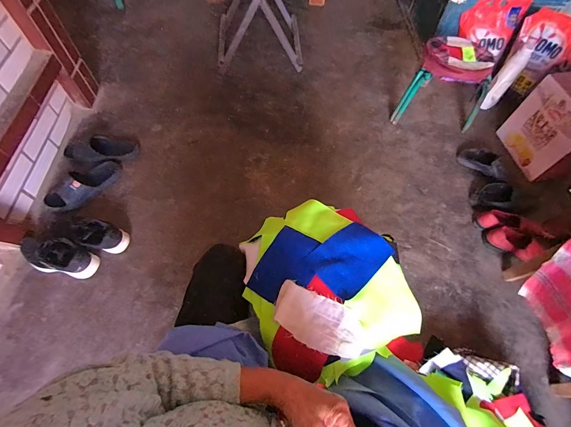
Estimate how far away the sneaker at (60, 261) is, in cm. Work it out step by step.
Edge pixels: (20, 248), (99, 264)
Real size across the view ≈ 26.6 cm
Size in the image = √((99 − 20)² + (264 − 248)²) = 81 px
Focal length ≈ 300 px
Distance from the camera = focal length × real size / size in the image = 300 × 26.6 / 81 = 98.5 cm
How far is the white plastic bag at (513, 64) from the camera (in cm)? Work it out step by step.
Edge pixels: (538, 33), (481, 109)
Real size across the view ≈ 42.6 cm
Size in the image = √((538 − 481)² + (109 − 33)²) = 95 px
Distance from the camera = focal length × real size / size in the image = 300 × 42.6 / 95 = 134.5 cm
